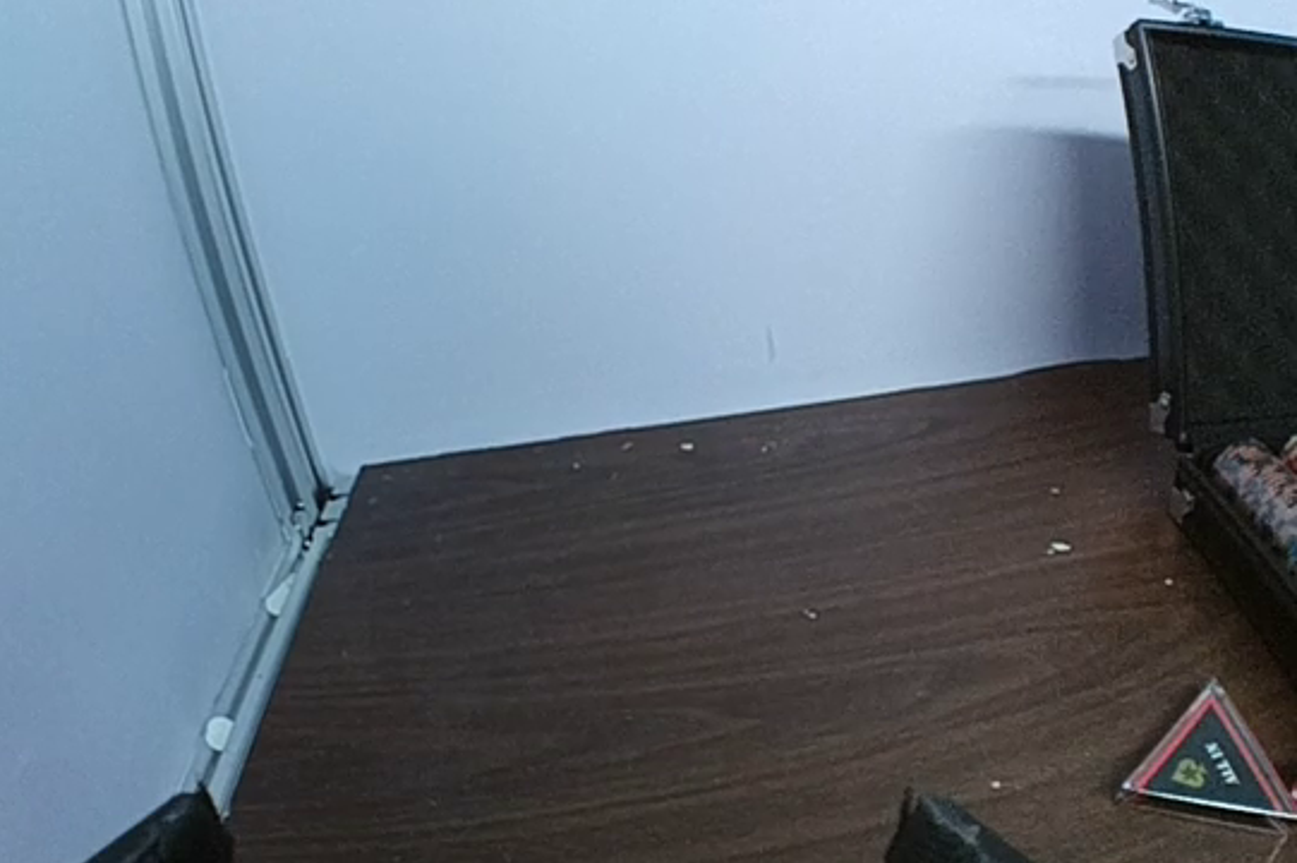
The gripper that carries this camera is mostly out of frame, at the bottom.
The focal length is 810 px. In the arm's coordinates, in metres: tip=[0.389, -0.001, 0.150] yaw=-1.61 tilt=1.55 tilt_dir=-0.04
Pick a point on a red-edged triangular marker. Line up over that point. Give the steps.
Red-edged triangular marker: pixel (1209, 761)
Going straight down, the gripper lands: below the picture
Offset right in the picture ≈ 0.203 m
Offset up in the picture ≈ 0.070 m
Picture right, in the arm's axes = (cos(yaw), sin(yaw)) = (cos(-1.61), sin(-1.61)) = (-0.039, -0.999)
Picture up, in the arm's axes = (-sin(yaw), cos(yaw)) = (0.999, -0.039)
Move = offset right × picture right + offset up × picture up = 0.203 × (-0.039, -0.999) + 0.070 × (0.999, -0.039) = (0.062, -0.206) m
New position = tip + move = (0.389, -0.001) + (0.062, -0.206) = (0.451, -0.207) m
Distance to move = √(0.062² + (-0.206)²) = 0.215 m
Lined up already (within 0.02 m)? 0.215 ≥ 0.02, so no
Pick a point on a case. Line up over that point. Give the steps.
Case: pixel (1209, 89)
Going straight down, the gripper lands: below the picture
Offset right in the picture ≈ 0.335 m
Offset up in the picture ≈ 0.265 m
Picture right, in the arm's axes = (cos(yaw), sin(yaw)) = (cos(-1.61), sin(-1.61)) = (-0.039, -0.999)
Picture up, in the arm's axes = (-sin(yaw), cos(yaw)) = (0.999, -0.039)
Move = offset right × picture right + offset up × picture up = 0.335 × (-0.039, -0.999) + 0.265 × (0.999, -0.039) = (0.252, -0.345) m
New position = tip + move = (0.389, -0.001) + (0.252, -0.345) = (0.641, -0.346) m
Distance to move = √(0.252² + (-0.345)²) = 0.427 m
Lined up already (within 0.02 m)? 0.427 ≥ 0.02, so no
